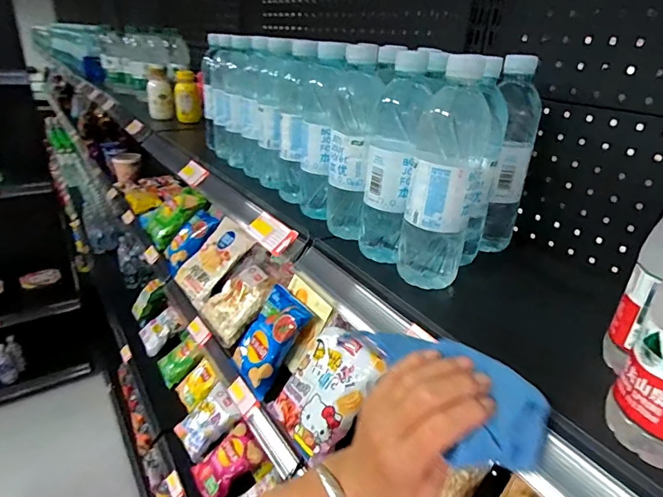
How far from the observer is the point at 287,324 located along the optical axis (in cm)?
79.9

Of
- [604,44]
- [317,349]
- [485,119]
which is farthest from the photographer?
[317,349]

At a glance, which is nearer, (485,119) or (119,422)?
(485,119)

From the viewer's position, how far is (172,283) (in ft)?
3.72

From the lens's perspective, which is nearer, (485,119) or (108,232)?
(485,119)

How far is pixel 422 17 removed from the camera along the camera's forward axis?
1.964 ft

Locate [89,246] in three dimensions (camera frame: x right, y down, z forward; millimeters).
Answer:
(-1321, -11, 2315)

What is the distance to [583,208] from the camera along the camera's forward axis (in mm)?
480

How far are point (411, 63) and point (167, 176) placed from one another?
60.93 inches

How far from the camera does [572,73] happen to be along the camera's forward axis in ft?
1.51

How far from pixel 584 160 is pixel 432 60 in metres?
0.21

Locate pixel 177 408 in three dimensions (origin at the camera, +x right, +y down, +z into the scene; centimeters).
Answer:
(-56.6, 58.7, 155.8)

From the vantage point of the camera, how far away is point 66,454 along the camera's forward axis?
1762 mm

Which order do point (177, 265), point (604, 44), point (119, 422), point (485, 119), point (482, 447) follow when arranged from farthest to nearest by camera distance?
point (119, 422), point (177, 265), point (604, 44), point (485, 119), point (482, 447)

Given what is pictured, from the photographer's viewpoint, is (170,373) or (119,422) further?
(119,422)

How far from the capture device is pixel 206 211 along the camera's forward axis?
1260 millimetres

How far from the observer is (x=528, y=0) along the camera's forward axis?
488 mm

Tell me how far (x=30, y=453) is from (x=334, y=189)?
1.95m

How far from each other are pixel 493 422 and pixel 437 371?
0.05 meters

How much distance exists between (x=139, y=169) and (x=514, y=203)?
1614mm

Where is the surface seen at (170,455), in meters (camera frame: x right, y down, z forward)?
(-0.515, 0.661, 1.357)

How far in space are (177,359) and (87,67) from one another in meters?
1.30

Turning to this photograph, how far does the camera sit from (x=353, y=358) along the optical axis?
70.0 centimetres
